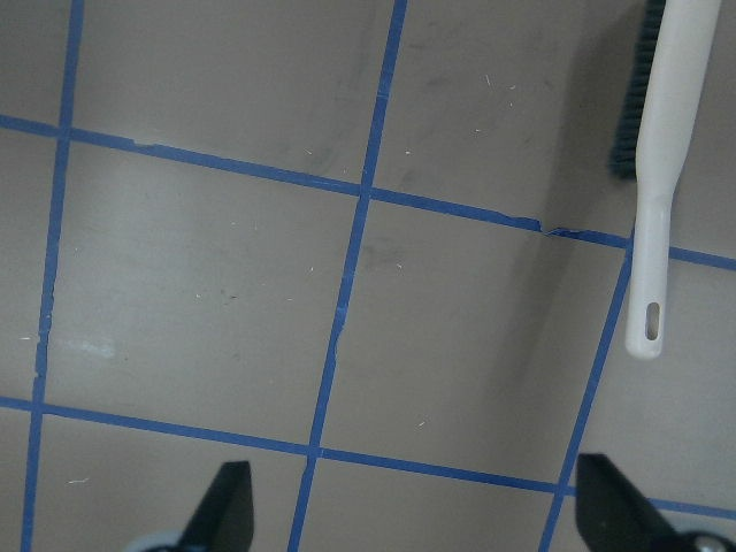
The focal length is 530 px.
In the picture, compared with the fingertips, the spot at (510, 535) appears lower.
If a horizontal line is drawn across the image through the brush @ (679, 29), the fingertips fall below it.
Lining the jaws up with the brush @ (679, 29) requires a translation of 20.5 cm right and 21.1 cm up.
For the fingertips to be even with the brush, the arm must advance 24.2 cm.
